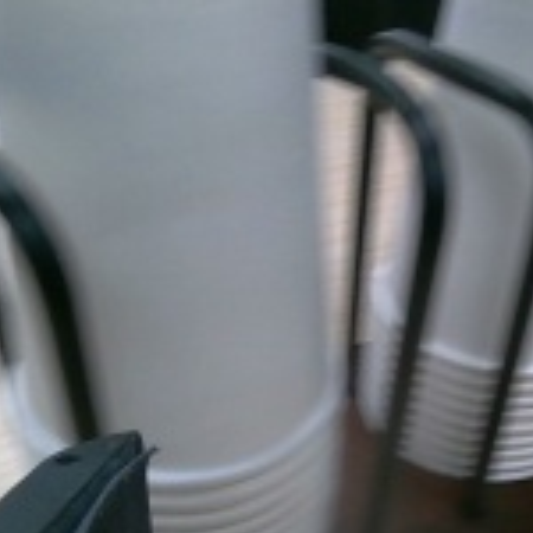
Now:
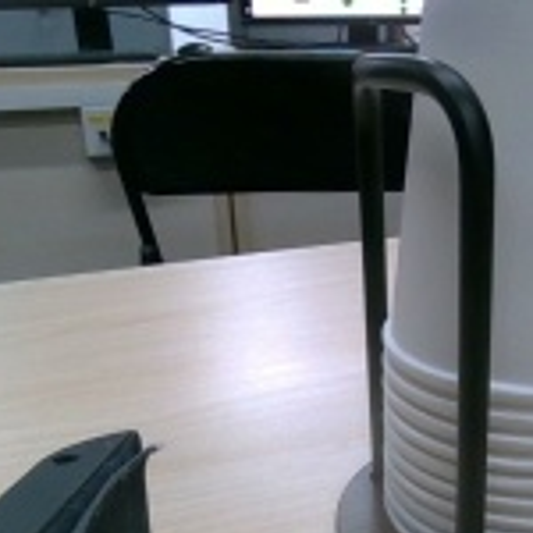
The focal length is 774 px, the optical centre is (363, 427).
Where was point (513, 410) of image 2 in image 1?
[163, 494]
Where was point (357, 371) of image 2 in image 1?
hidden
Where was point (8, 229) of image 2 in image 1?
out of view
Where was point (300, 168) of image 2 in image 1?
out of view
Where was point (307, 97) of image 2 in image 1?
out of view
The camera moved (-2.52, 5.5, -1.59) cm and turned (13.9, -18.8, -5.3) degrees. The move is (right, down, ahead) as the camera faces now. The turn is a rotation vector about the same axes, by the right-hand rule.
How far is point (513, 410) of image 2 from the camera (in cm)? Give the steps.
Match in image 1: (163, 494)
Lens distortion: small
Corrected for the turn = (163, 494) rotated by (-13.9, 18.8, 5.3) degrees = (405, 680)
Shift in y = 680 - 410 = 270 px
Pixels from centre = 680 - 427 = 253 px
Depth = (focal length * move down - pixels from centre * move ahead) / shift = (774 * 5.5 - 253 * (-1.59)) / 270 = (4257 - (-402.27)) / 270 = 4659.27 / 270 = 17.3 cm
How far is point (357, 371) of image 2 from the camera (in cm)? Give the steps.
Match in image 1: hidden, so can't triangulate
Depth by eye ~ 34.6 cm
